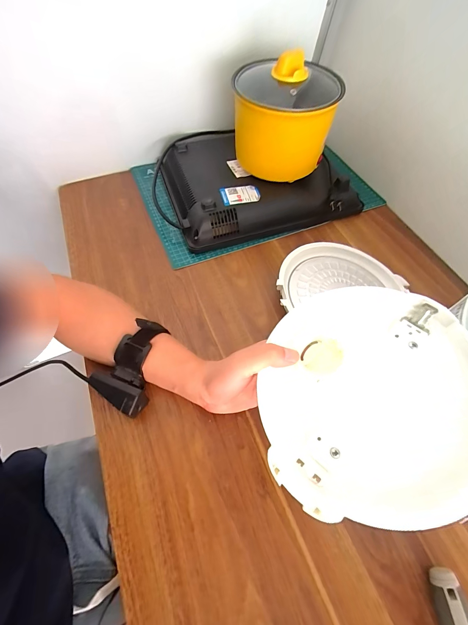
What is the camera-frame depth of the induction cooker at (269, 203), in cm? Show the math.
Opposite edges: (177, 219), (348, 180)
True size across the view ≈ 34.6 cm
Size in pixels = √((348 − 177)² + (219 − 180)²) = 175 px
Focal length ≈ 290 px
Distance from the camera = focal length × true size / size in pixels = 290 × 34.6 / 175 = 57.3 cm
